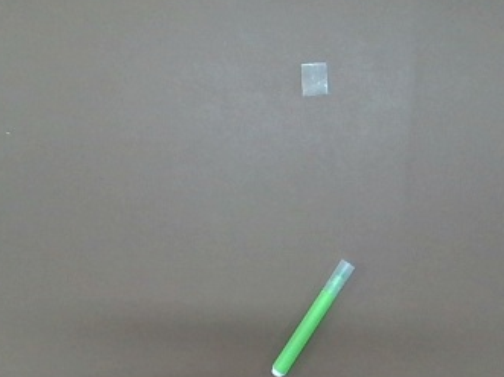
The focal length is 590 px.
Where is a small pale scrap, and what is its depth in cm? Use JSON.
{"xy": [312, 72], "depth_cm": 55.3}
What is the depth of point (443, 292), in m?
0.567
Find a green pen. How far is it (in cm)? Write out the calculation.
Location: (285, 361)
Edge pixels: (275, 375), (349, 263)
Span in the image = sqrt((349 - 275)^2 + (375 - 263)^2) = 134 px
Real span: about 13.0 cm
Depth = focal length * real span / span in the image = 590 * 13.0 / 134 = 57.2 cm
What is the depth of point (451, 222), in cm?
56.0
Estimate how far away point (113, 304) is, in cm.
58.9
